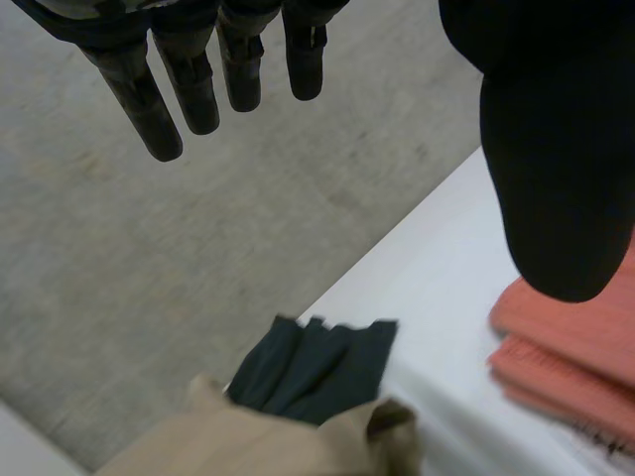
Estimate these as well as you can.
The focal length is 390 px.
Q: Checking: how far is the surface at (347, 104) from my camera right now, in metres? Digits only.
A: 0.700
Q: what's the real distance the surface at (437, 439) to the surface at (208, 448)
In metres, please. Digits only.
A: 0.185
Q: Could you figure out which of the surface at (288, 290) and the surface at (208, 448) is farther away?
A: surface at (288, 290)
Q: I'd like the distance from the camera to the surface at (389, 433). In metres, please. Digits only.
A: 0.259
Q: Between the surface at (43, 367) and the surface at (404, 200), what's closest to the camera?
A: surface at (43, 367)
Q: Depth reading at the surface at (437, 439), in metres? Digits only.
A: 0.265
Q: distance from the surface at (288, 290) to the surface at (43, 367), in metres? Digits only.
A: 0.391
